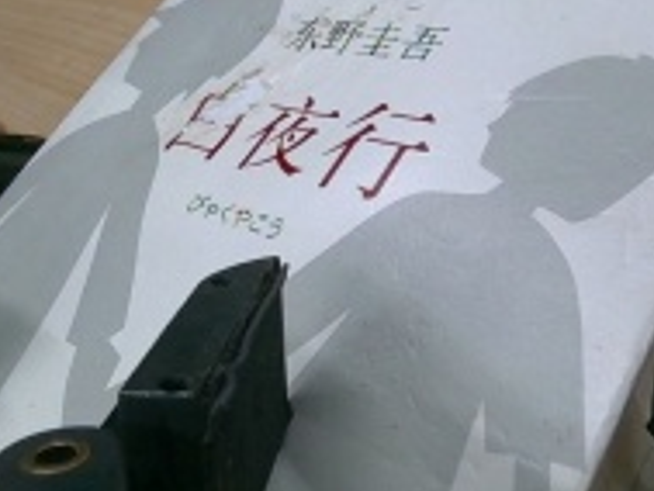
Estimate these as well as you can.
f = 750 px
Q1. Does pixel <569, 171> lie farther from the camera than pixel <365, 181>? True or false?
A1. false

Q2. Relative to the camera, is pixel <268, 478> nearer than pixel <268, 157>? True or false?
A2. true

Q3. distance camera pixel <538, 489>
A3. 8.0 cm.

Q4. How far apart are pixel <365, 181> and pixel <541, 70> in real space, point to point?
A4. Somewhere around 3.5 cm.

Q5. Where along the depth axis is pixel <427, 164>, counting from the camera?
A5. Pixel <427, 164> sits about 12.3 cm away.

Q6. distance from camera to pixel <541, 70>?
A6. 12.4 cm.

